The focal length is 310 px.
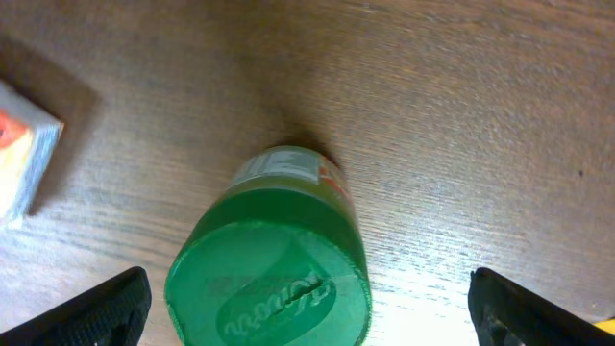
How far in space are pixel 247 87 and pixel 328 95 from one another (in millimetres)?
41

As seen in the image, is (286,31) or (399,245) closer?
(286,31)

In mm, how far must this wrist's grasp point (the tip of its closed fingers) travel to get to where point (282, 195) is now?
29

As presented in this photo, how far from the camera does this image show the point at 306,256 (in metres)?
0.09

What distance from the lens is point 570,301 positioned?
192 mm

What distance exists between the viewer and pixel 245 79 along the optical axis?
156 mm

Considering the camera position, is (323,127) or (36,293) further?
(36,293)

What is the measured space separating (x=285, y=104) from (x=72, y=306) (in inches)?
4.69

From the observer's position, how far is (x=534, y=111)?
0.15m

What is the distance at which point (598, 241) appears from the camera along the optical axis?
0.18 metres

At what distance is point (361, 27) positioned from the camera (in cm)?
14.6

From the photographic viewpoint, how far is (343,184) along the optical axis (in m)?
0.16

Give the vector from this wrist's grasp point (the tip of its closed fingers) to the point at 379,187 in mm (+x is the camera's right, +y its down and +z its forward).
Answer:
(41, -26, 78)

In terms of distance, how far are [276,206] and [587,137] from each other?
0.17m

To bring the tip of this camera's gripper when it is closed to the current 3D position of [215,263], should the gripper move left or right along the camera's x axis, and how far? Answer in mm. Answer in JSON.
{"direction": "left", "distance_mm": 25}

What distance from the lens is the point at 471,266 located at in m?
0.19

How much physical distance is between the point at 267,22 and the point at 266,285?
0.390ft

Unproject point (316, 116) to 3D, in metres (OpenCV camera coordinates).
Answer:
(0.006, -0.028, 0.161)

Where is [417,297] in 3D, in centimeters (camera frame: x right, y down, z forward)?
(7.1, 7.9, 19.6)

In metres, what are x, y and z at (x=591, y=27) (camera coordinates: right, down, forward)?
(0.131, -0.066, 0.142)

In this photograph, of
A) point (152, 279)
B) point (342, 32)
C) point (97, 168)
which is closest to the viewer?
point (342, 32)

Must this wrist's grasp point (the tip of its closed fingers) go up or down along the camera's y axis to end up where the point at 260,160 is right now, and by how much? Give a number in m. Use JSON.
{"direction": "up", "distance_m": 0.040}

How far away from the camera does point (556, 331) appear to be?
6.2 cm

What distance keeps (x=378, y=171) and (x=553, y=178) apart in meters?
0.09

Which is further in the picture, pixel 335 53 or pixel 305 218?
pixel 335 53

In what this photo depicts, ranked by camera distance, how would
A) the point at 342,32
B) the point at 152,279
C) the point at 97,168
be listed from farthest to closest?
1. the point at 152,279
2. the point at 97,168
3. the point at 342,32

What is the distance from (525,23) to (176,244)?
21.9 centimetres
